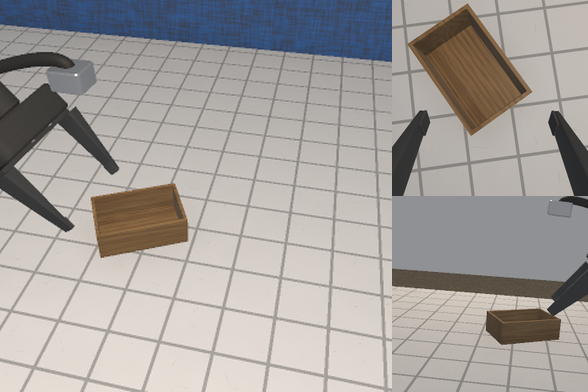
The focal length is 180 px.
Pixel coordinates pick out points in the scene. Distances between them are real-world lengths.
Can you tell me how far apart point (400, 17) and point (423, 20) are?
0.03 m

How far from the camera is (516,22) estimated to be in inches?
8.59

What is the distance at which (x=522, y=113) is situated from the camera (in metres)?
0.21

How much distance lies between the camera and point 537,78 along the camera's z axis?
0.21 m

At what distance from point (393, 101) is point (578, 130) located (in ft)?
0.73

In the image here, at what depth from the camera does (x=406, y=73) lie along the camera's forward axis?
216mm

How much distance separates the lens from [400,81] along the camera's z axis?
0.21 meters

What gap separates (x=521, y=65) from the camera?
0.21 m

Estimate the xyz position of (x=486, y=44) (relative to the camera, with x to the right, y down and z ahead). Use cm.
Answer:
(-0.3, -6.1, 20.5)

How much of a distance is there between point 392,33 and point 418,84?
0.07m

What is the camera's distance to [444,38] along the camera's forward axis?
0.21 metres

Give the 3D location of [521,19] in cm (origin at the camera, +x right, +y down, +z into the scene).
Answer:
(3.9, -9.7, 21.8)

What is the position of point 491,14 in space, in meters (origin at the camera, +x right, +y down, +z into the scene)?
(0.002, -0.103, 0.220)

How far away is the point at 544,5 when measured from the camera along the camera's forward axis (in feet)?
0.72

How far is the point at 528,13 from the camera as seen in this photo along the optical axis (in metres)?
0.22

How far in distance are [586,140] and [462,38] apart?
19.0 cm
